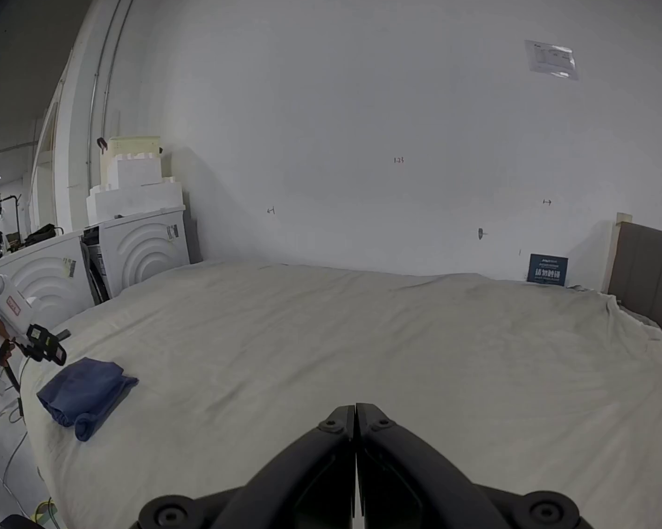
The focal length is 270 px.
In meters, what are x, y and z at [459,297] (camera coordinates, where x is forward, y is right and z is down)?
(0.746, 0.394, 0.096)

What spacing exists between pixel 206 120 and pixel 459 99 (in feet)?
4.555

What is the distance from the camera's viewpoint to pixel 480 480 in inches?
8.31

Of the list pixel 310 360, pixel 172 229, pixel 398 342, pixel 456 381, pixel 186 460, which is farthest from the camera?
pixel 172 229

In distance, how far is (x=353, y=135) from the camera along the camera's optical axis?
1070mm

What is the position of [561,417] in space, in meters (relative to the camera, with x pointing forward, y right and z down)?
(0.252, 0.353, 0.230)

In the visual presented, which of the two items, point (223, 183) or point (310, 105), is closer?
point (310, 105)

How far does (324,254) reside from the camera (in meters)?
1.260

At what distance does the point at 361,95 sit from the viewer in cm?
100.8

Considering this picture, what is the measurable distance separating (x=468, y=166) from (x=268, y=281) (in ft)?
2.949

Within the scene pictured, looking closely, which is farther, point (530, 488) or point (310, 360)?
point (310, 360)

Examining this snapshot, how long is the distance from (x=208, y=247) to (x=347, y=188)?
99.9cm

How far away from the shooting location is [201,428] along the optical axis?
0.331m

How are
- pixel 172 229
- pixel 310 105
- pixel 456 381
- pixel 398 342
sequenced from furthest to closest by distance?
1. pixel 172 229
2. pixel 310 105
3. pixel 398 342
4. pixel 456 381

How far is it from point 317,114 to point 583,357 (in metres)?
1.306

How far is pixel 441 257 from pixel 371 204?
1.209ft

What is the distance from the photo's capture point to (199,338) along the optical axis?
59.8 centimetres

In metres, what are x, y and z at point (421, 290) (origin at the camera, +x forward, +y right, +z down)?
(0.837, 0.297, 0.082)

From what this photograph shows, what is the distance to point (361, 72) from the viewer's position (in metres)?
0.976

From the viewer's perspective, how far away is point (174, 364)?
0.494m

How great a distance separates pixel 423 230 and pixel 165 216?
1.376 m

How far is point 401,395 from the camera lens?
0.382m

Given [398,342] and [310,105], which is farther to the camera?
[310,105]
